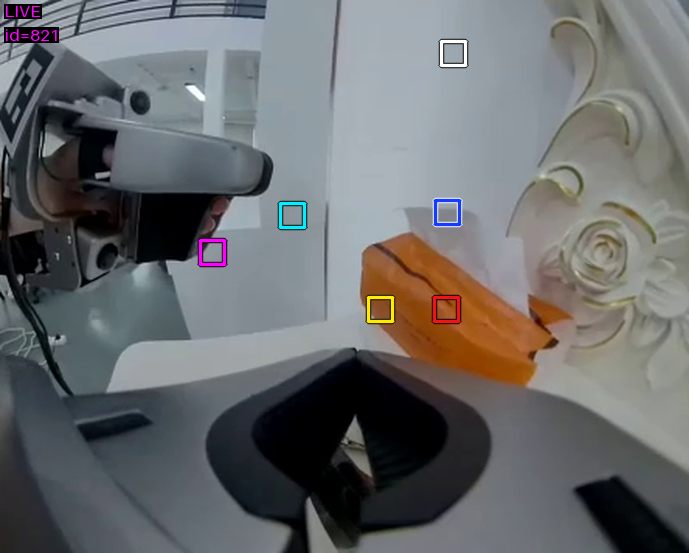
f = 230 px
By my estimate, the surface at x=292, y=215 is 79 centimetres from the camera.
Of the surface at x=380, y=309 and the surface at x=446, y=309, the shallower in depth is the surface at x=446, y=309.
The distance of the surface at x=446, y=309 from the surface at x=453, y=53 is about 30 centimetres.
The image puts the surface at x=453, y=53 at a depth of 19 centimetres.
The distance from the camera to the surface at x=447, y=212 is 14 centimetres.
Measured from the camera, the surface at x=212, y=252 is 83 centimetres away.
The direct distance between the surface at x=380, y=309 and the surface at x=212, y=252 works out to 83 centimetres.
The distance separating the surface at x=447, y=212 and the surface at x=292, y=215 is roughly 72 centimetres.
